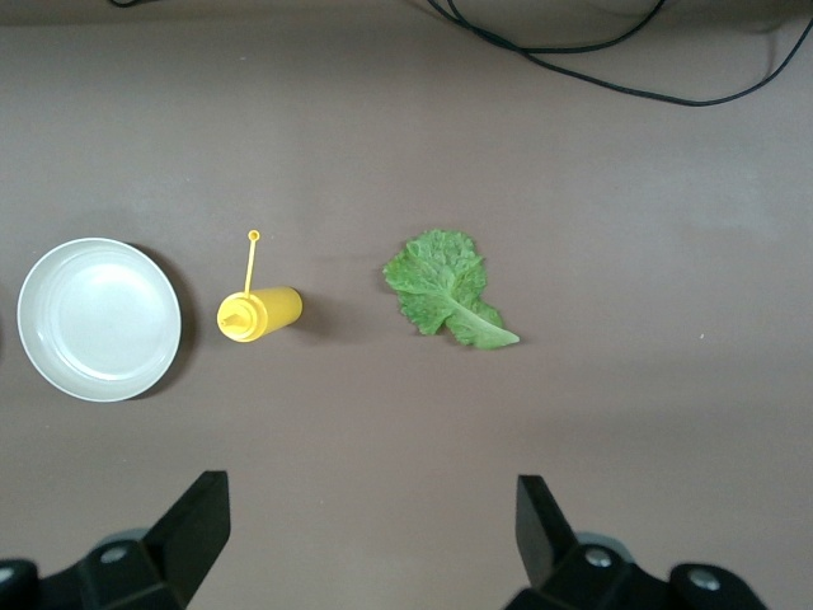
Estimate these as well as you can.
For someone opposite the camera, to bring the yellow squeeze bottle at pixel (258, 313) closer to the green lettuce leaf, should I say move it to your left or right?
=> Left.
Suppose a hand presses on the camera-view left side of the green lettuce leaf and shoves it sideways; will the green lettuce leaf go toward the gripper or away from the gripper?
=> Away from the gripper.
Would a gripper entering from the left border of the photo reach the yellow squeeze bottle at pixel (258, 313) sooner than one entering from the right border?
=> Yes.
